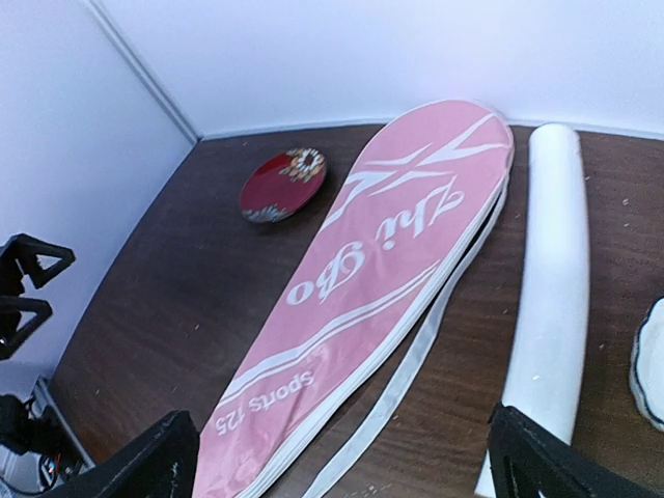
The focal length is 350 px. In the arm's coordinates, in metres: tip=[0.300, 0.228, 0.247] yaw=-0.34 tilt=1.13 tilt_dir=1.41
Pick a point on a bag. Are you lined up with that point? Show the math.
Bag: at (399, 228)
Spot straight below the gripper: (438, 464)
Gap right in the image ≈ -0.004 m
Gap up in the image ≈ 0.254 m
Image right, in the arm's axes = (cos(yaw), sin(yaw)) = (cos(-0.34), sin(-0.34)) = (0.943, -0.333)
Image up, in the arm's axes = (-sin(yaw), cos(yaw)) = (0.333, 0.943)
Move = gap right × image right + gap up × image up = -0.004 × (0.943, -0.333) + 0.254 × (0.333, 0.943) = (0.081, 0.241) m
Goal = tip + move = (0.300, 0.228) + (0.081, 0.241) = (0.381, 0.469) m
Length of the move = √(0.081² + 0.241²) = 0.254 m
Lined up (within 0.02 m)? 0.254 ≥ 0.02, so no
